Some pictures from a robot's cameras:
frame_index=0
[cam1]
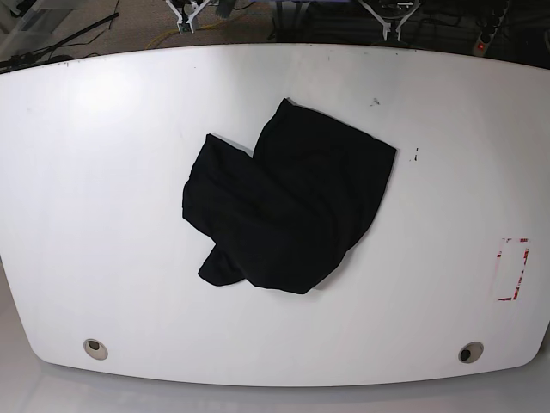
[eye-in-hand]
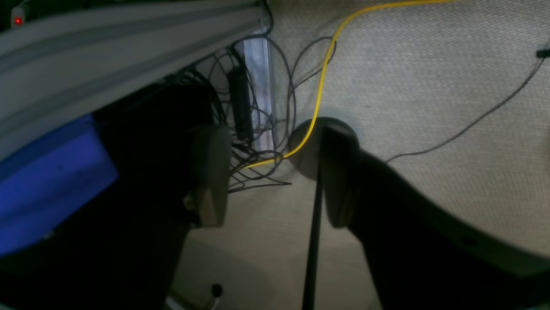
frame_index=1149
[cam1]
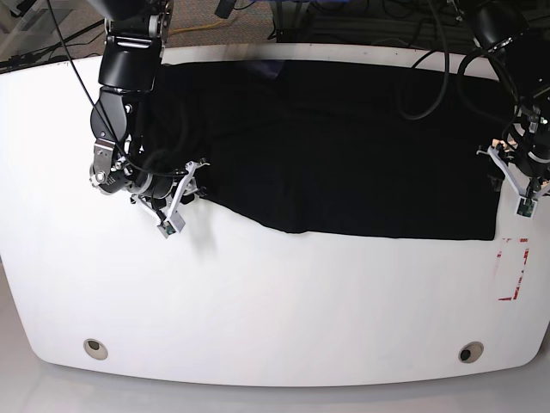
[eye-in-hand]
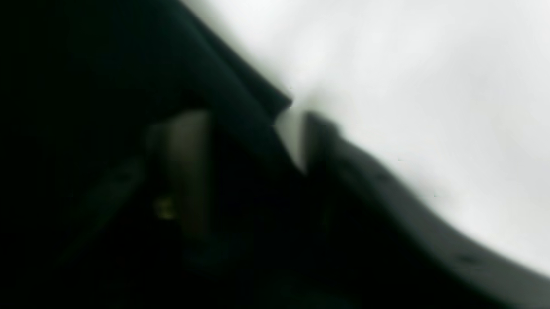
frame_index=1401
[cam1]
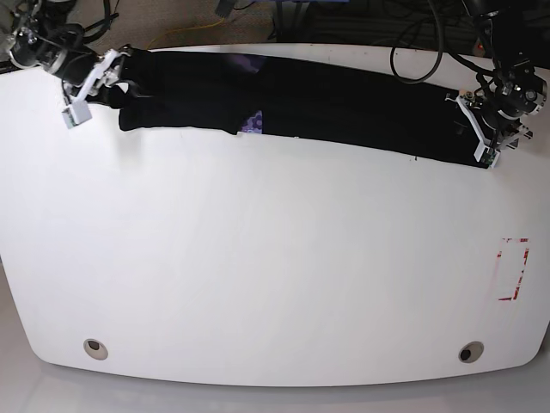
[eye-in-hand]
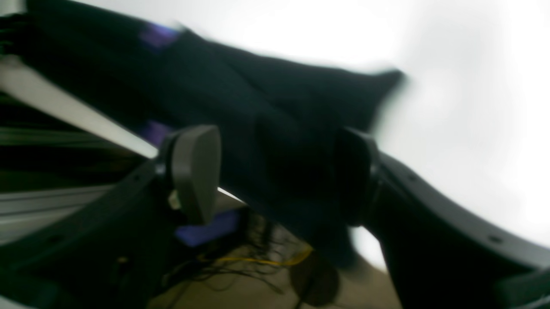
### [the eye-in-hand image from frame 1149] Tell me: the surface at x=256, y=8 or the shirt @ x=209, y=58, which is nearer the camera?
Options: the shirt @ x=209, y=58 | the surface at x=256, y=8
the shirt @ x=209, y=58

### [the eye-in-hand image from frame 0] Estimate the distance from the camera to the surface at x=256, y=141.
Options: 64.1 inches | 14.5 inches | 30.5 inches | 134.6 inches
30.5 inches

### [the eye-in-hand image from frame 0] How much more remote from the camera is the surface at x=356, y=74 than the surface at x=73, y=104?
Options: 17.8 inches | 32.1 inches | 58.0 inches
17.8 inches

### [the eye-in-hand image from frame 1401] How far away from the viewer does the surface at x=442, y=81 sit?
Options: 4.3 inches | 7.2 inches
7.2 inches

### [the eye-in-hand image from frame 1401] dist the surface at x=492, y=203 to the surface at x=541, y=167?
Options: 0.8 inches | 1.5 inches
1.5 inches

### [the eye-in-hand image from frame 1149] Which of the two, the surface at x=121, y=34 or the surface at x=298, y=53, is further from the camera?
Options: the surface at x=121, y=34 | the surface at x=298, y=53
the surface at x=298, y=53

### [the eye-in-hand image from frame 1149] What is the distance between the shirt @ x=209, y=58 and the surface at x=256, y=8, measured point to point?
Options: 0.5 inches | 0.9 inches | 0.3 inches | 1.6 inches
1.6 inches

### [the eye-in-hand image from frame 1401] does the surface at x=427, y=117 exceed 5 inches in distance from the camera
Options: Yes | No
Yes

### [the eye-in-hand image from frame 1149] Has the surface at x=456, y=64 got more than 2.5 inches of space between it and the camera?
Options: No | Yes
Yes

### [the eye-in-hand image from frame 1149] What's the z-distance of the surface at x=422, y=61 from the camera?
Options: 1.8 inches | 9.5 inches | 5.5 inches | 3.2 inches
5.5 inches

